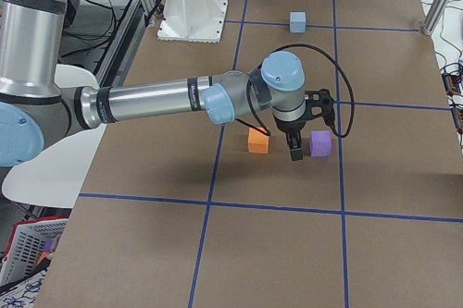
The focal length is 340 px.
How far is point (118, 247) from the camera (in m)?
0.95
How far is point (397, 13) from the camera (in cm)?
151.4
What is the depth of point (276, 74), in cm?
61.0
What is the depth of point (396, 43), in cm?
140.4
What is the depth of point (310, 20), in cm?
148.1
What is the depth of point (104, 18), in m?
2.54
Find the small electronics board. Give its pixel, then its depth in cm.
(459, 106), 130.1 cm
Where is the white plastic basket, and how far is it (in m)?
(24, 247), 1.609 m
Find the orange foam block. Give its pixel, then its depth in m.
(257, 141), 1.070 m
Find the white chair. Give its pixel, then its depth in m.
(54, 176), 1.481 m
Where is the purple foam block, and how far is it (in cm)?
(320, 141), 107.3 cm
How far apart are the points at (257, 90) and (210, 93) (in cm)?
8.7
